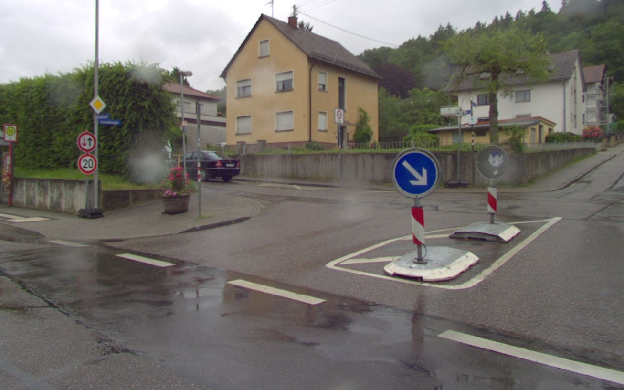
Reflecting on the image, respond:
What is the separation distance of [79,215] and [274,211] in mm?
5934

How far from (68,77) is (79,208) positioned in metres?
7.02

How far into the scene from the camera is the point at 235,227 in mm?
11107

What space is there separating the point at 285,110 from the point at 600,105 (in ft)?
196

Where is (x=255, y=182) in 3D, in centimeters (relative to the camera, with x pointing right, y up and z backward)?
(-271, 57, -2234)

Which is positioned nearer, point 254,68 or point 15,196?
point 15,196

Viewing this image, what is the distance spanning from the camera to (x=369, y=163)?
2040 centimetres

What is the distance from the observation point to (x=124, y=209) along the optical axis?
14.6 metres

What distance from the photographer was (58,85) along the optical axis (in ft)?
59.9

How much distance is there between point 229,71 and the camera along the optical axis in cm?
3628

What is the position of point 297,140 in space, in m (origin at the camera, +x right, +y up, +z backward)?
(-1.04, 3.63, -32.42)

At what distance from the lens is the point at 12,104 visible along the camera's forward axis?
21302 millimetres

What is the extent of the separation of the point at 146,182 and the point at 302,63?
61.4ft

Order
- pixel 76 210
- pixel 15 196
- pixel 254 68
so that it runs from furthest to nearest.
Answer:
pixel 254 68, pixel 15 196, pixel 76 210

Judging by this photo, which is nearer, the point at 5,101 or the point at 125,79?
the point at 125,79

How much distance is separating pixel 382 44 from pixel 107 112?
1240 cm

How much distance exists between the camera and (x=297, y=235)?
384 inches

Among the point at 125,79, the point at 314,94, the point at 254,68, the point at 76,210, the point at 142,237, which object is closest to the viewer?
the point at 142,237

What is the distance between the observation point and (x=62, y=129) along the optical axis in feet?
61.6

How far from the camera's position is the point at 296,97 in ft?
106

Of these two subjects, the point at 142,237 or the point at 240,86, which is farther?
the point at 240,86

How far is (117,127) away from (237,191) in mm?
5038

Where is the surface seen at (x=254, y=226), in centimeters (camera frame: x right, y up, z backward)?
(-134, -71, -1089)
